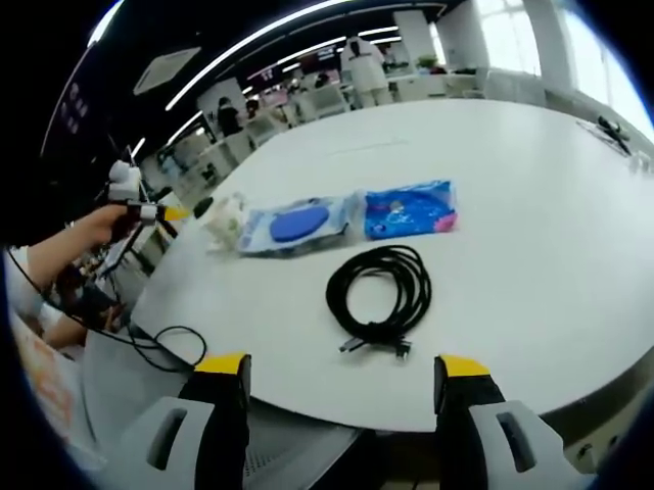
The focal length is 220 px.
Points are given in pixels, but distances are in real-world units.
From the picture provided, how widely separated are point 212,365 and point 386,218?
264 millimetres

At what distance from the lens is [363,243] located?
0.285 meters

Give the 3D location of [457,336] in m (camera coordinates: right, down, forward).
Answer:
(0.109, 0.074, 0.167)

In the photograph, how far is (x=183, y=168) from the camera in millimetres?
3652

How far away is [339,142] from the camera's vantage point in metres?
0.608

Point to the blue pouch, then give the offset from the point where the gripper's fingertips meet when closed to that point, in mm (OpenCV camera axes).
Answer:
(410, 210), offset (88, -118, 155)

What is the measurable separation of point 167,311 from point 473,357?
515 mm

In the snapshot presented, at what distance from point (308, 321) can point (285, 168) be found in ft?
1.653

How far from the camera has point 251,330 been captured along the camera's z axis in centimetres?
24.7

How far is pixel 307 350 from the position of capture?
0.683 feet

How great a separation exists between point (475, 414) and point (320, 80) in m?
3.169

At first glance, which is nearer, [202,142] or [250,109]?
[250,109]

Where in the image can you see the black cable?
[379, 288]

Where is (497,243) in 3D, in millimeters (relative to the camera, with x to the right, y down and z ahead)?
(193, -15, 212)

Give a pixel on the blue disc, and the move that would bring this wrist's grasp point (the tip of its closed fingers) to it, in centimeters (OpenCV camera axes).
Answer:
(293, 223), offset (-8.4, -10.9, 22.0)

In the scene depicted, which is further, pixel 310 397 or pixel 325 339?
pixel 325 339

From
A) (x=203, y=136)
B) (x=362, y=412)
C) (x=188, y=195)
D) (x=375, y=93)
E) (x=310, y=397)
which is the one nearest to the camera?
(x=362, y=412)

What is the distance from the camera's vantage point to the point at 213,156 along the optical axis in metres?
3.274

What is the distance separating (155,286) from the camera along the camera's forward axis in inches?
16.98

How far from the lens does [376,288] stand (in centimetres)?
23.2
